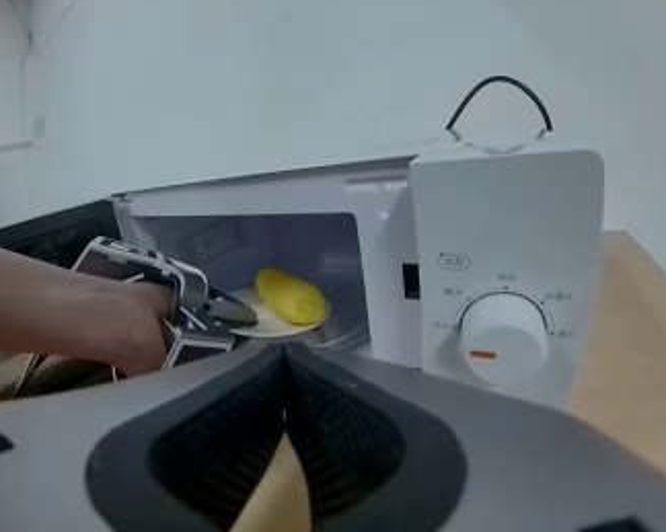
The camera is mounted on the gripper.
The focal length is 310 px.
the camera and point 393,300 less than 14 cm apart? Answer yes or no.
no

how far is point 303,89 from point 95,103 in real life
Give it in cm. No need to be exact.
Roughly 112 cm in a straight line.

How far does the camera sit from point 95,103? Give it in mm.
1029 mm from the camera.

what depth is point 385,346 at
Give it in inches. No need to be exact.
Close to 9 in.

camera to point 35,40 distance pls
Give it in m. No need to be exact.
Roughly 1.13 m from the viewpoint.

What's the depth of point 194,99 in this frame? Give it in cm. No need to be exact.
Depth: 80 cm.

